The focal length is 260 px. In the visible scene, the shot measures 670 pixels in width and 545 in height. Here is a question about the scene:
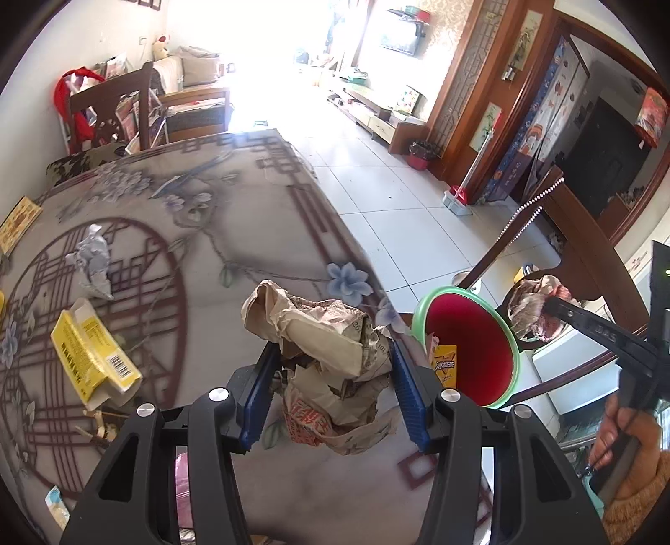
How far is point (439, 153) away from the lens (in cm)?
210.6

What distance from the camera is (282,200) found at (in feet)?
1.267

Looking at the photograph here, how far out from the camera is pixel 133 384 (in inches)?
7.13

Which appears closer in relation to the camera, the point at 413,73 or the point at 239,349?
the point at 239,349

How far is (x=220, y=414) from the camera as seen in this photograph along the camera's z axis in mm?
63

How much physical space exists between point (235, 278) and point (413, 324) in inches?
10.62

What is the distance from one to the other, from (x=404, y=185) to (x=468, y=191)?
0.565 meters

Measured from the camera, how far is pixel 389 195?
1.820 m

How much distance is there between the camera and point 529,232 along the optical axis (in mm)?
2152

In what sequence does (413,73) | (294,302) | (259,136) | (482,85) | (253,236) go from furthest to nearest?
(413,73), (482,85), (259,136), (253,236), (294,302)

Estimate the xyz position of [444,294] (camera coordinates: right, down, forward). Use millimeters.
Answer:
(203, 21, 449)

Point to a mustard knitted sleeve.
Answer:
(640,504)

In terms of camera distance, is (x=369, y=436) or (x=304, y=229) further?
(x=304, y=229)

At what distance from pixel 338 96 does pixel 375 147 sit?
1.314m

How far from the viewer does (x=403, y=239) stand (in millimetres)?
1554

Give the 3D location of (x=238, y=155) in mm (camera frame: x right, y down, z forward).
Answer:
(-197, -256, 449)

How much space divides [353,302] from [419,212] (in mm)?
1675

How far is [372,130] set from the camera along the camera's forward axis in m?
2.449
